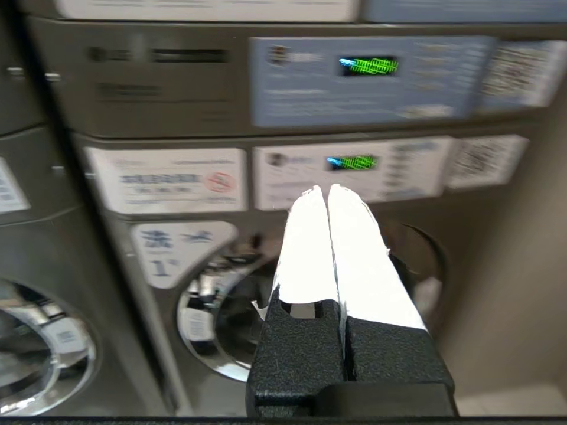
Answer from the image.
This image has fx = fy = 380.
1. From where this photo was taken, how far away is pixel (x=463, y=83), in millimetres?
~505 mm
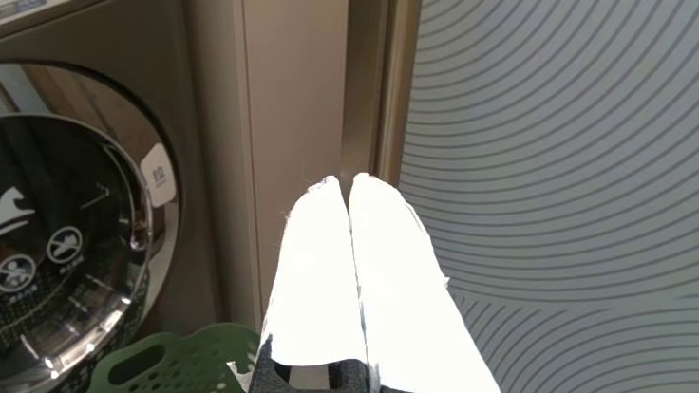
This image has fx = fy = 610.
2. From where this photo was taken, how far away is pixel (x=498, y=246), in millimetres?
~606 mm
